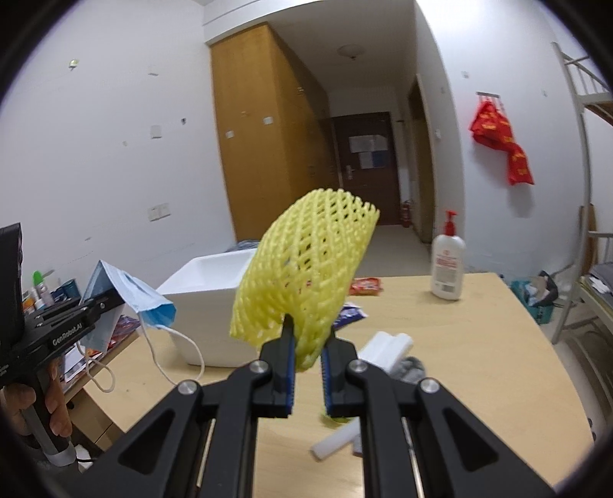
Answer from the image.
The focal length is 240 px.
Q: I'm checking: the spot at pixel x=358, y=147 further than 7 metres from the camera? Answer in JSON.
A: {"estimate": false}
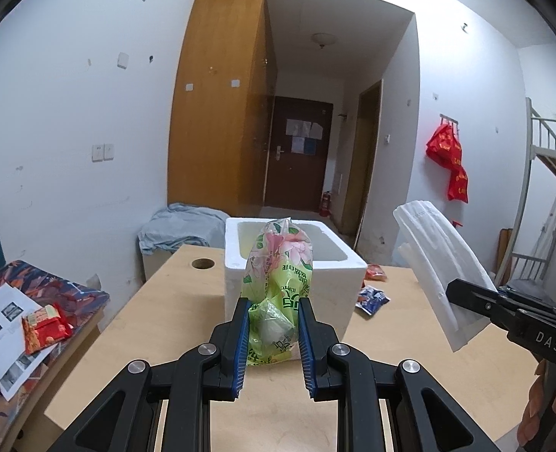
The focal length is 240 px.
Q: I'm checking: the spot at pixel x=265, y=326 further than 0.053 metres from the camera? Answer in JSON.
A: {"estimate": true}
